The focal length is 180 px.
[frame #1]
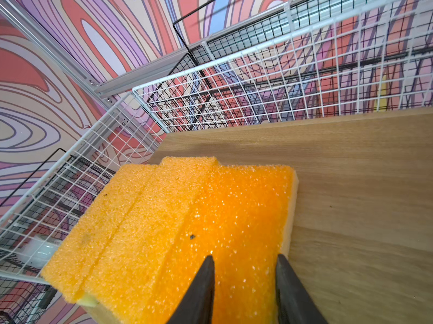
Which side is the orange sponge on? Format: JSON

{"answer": "left"}

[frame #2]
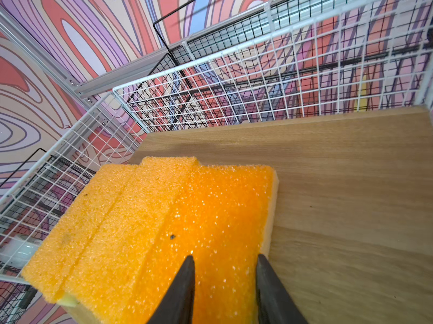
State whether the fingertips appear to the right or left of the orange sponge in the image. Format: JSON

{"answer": "right"}

